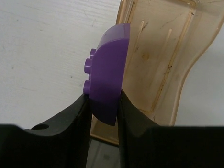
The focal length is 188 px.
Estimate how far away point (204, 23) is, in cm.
19.2
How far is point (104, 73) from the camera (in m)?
0.11
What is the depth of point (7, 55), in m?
0.24
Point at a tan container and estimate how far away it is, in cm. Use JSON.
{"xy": [170, 25], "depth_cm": 20.9}
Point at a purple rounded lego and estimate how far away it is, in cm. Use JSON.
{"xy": [109, 69], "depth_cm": 11.3}
